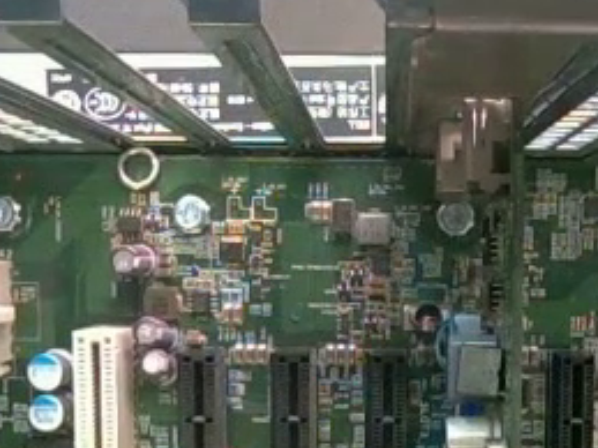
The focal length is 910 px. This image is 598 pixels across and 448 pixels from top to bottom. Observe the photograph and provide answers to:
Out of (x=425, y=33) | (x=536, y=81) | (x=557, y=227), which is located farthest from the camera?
(x=557, y=227)

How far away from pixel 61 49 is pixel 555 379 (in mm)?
130

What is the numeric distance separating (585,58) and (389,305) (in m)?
0.106

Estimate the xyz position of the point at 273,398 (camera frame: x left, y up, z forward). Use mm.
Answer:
(6, -39, 203)

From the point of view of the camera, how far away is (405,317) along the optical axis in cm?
20.1

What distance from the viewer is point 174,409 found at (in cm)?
20.4

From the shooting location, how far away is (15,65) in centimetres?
12.8

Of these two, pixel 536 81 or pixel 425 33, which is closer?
pixel 425 33

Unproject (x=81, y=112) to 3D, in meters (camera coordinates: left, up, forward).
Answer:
(0.037, 0.019, 0.165)

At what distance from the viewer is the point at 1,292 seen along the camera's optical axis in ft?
0.659

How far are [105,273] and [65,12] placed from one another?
11.3 centimetres

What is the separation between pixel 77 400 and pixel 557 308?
106 millimetres

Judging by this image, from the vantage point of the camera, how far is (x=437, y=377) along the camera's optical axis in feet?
0.654

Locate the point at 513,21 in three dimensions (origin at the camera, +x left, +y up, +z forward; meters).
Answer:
(-0.022, 0.021, 0.094)

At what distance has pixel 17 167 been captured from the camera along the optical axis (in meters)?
0.210

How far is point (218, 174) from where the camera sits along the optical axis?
0.206 meters

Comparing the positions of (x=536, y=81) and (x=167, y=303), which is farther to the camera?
(x=167, y=303)

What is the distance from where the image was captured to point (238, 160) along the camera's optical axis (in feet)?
0.675

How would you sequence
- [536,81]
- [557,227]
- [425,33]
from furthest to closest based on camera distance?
[557,227] → [536,81] → [425,33]

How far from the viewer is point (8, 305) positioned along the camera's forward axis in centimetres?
20.4

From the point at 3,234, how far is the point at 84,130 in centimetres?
4.1

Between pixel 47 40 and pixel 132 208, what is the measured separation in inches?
3.98
